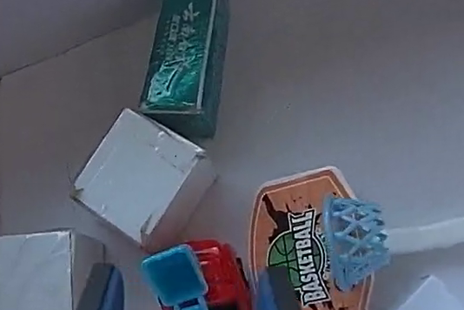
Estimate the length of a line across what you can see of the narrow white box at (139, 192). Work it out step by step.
Real size ≈ 4.3 cm
Endpoints: (116, 228), (177, 134)
Apparent size = √((177 − 116)² + (228 − 134)²) = 112 px
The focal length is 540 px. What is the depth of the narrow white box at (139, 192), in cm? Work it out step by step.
Distance = focal length × real size / apparent size = 540 × 4.3 / 112 = 20.7 cm
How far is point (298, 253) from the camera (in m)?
0.199
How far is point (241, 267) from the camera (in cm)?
20.4
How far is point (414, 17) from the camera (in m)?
0.235
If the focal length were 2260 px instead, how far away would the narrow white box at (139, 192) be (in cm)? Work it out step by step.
Distance = focal length × real size / apparent size = 2260 × 4.3 / 112 = 86.8 cm
